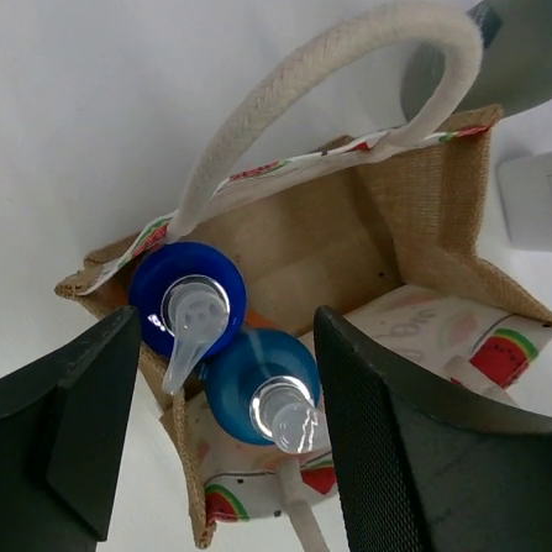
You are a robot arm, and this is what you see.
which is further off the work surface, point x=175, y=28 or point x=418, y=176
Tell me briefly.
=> It's point x=418, y=176.
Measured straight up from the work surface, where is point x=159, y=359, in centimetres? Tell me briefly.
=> Its height is 14.1 cm.
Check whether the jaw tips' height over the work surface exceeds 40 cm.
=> no
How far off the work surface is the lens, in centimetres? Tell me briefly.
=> It's 35.3 cm up.
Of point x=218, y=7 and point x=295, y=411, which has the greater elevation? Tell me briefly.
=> It's point x=295, y=411.
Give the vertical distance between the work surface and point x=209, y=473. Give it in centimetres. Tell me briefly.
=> It's 12.2 cm up.
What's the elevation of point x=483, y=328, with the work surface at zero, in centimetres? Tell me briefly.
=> It's 12.0 cm up.
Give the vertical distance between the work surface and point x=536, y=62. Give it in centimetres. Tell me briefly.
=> It's 12.0 cm up.
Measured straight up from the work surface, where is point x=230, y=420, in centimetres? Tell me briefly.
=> Its height is 13.8 cm.
